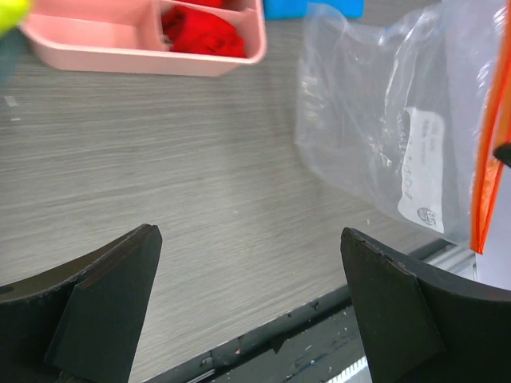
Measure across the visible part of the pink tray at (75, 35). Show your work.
Real size ≈ 22.9 cm
Edge pixels: (29, 38), (265, 38)
Size in pixels = 265 - 29 = 236 px
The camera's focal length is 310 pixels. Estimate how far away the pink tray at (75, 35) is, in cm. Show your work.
Depth = focal length * real size / size in pixels = 310 * 22.9 / 236 = 30.1 cm
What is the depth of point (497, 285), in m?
0.784
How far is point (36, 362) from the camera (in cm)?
6.6
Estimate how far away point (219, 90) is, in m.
0.422
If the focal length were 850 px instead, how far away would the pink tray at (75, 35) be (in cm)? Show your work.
Depth = focal length * real size / size in pixels = 850 * 22.9 / 236 = 82.5 cm
